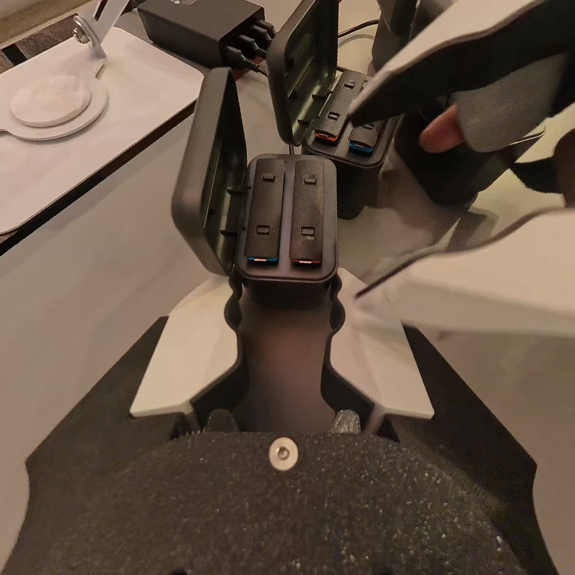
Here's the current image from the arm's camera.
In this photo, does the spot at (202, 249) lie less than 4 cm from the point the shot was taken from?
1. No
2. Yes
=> 1
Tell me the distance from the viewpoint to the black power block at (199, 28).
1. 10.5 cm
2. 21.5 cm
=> 2
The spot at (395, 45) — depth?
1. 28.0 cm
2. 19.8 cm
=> 2
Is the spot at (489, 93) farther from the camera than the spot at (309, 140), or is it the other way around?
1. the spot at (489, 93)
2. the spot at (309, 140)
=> 2
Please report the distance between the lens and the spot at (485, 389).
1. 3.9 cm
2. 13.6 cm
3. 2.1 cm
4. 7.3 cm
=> 2
